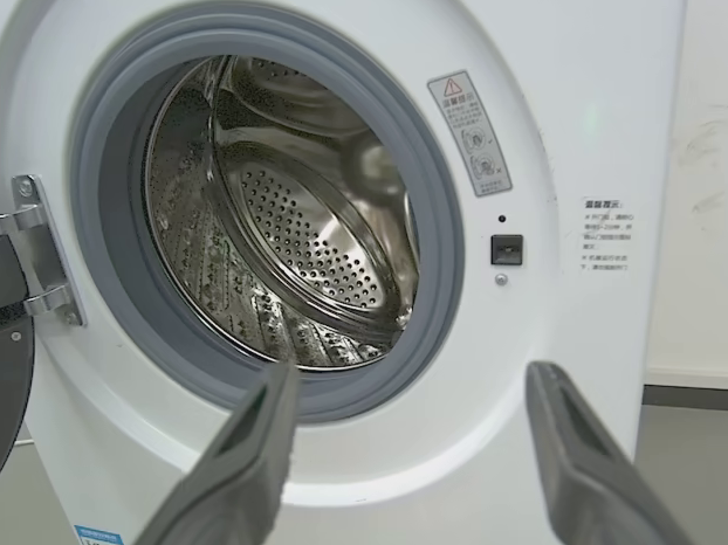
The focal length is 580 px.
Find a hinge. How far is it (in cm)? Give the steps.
Location: (23, 225)
Edge pixels: (11, 186), (52, 313)
Size in the image = √((52 - 11)² + (313 - 186)²) = 133 px
Real size ≈ 11.6 cm
Distance from the camera = focal length · real size / size in the image = 580 · 11.6 / 133 = 50.6 cm
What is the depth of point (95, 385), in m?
0.580
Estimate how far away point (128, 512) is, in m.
0.641
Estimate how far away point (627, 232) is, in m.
0.363
